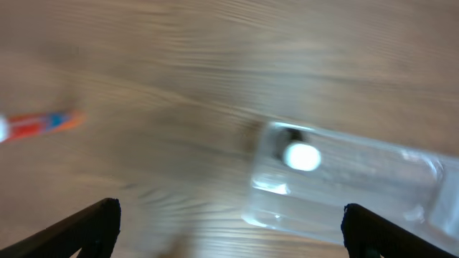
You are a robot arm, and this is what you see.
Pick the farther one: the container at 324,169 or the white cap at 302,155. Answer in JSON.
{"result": "container"}
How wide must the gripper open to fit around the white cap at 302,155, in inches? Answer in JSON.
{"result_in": 1.6}
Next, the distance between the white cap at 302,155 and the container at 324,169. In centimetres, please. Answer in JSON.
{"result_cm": 14.4}
